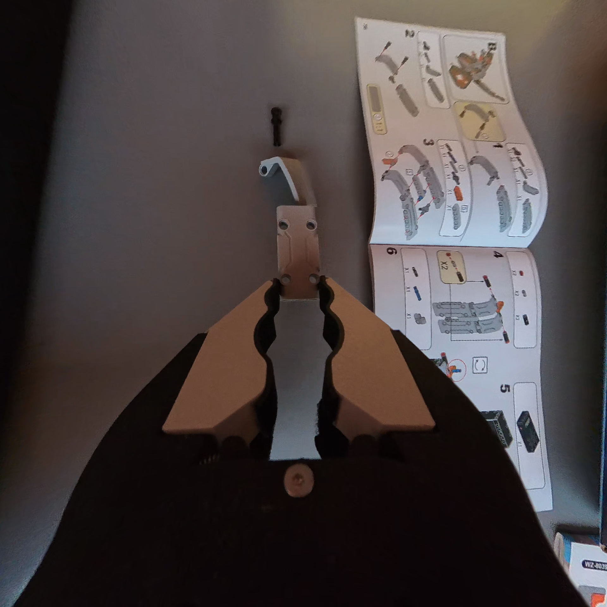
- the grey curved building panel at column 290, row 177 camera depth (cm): 15.4
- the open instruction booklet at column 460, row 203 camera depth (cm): 17.1
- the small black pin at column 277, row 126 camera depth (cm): 17.3
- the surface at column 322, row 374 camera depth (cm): 16.6
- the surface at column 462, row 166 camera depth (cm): 17.4
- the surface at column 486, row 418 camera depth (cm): 17.5
